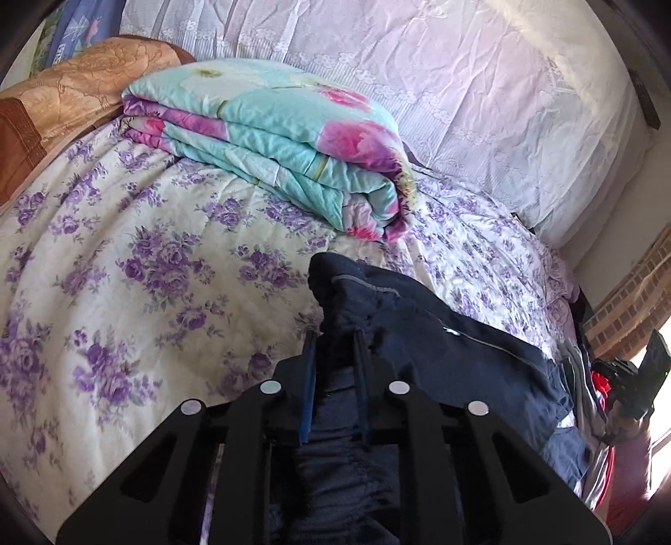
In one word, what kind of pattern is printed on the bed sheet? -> Floral
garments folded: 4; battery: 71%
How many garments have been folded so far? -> 4 garments
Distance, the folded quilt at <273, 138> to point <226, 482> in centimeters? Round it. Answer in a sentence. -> The 3D distance between the folded quilt at <273, 138> and point <226, 482> comes to 30cm.
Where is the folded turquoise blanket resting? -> It is on the bed, on top of the floral sheet.
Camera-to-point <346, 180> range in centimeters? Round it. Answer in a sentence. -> The camera is separated from point <346, 180> by 28cm.
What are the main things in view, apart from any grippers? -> A bed, a floral sheet, a folded blanket, dark clothing and a brown pillow
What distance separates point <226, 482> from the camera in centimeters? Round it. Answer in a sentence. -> Seen from the camera, point <226, 482> lies at a depth of 4cm.
